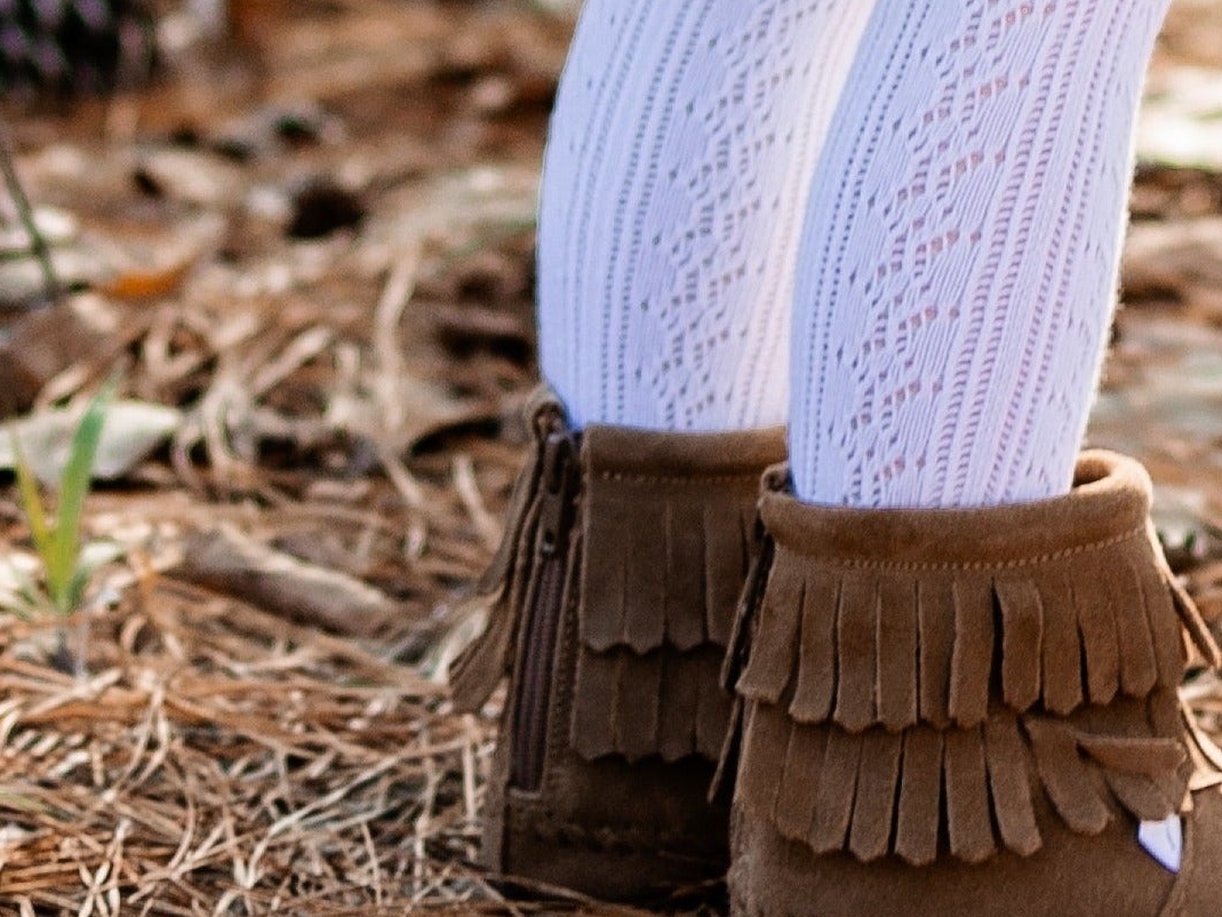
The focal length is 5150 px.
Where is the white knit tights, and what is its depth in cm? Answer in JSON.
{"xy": [888, 38], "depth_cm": 110.0}
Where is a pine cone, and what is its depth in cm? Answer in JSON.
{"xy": [30, 32], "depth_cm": 156.2}
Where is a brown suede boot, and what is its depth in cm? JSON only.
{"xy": [1001, 778], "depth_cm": 109.1}
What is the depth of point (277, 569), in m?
1.30
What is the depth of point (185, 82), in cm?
158.9
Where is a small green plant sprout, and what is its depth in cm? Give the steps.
Pixel: (64, 513)
Edges: (53, 616), (101, 392)
Apparent size = √((101 - 53)² + (616 - 392)²) = 229 px
Physical size ≈ 5.6 cm
Distance = focal length · physical size / apparent size = 5150 · 5.6 / 229 = 125.9 cm
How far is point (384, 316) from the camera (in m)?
1.42
